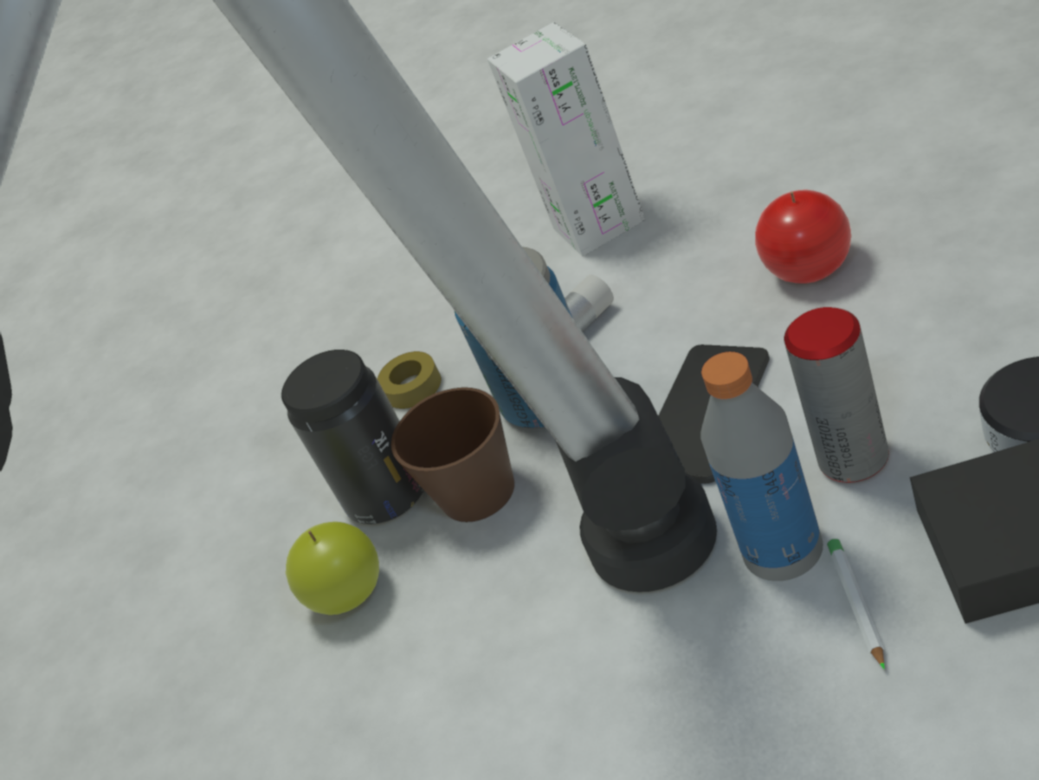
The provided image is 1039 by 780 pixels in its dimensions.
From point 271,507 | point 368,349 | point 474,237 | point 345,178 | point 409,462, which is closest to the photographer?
point 474,237

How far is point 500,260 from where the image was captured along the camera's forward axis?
2.834 ft

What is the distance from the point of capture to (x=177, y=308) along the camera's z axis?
1.540 m

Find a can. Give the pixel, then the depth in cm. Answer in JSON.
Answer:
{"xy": [837, 393], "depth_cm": 98.9}

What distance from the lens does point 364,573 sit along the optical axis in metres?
1.096

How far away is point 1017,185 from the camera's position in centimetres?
123.4

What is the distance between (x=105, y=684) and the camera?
45.60 inches

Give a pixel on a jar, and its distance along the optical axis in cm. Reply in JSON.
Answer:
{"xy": [350, 434], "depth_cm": 111.7}

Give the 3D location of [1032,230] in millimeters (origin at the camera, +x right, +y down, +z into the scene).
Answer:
(427, -133, 1187)

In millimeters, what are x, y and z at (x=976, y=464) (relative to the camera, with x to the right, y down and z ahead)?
(314, 51, 979)

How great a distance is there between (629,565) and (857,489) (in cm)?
18.0

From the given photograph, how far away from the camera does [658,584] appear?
1.031 m

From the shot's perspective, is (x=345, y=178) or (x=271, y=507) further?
(x=345, y=178)

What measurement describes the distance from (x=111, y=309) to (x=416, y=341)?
0.425m

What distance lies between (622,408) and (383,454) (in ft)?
0.835

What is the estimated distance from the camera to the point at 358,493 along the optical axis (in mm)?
1158

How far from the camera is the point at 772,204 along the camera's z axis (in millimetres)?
1210

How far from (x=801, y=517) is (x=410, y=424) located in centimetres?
34.0

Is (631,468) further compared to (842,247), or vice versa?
(842,247)
